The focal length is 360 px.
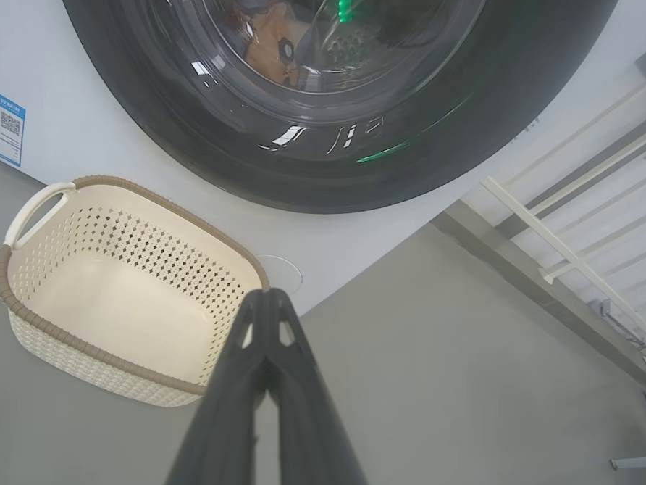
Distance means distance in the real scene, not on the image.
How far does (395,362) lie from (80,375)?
57.2 cm

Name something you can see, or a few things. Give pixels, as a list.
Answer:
- basket (30, 301)

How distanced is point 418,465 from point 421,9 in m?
0.665

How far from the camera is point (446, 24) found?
338mm

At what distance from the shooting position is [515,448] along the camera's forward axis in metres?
0.833

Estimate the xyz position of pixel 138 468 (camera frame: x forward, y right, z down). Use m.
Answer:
(0.356, -0.198, 0.246)

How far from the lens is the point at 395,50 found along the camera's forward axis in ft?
1.226

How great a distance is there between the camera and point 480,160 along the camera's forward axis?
14.30 inches

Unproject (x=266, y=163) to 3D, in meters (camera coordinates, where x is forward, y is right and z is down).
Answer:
(0.369, -0.060, -0.084)

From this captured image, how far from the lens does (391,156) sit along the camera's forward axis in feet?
1.205

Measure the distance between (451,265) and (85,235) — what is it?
1068mm

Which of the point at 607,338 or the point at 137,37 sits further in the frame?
the point at 607,338

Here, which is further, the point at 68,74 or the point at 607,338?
the point at 607,338

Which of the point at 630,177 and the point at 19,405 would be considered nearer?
the point at 19,405

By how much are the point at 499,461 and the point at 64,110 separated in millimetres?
988

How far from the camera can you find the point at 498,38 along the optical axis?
0.305m

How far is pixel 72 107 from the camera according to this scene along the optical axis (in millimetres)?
370

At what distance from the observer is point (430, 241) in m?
1.208
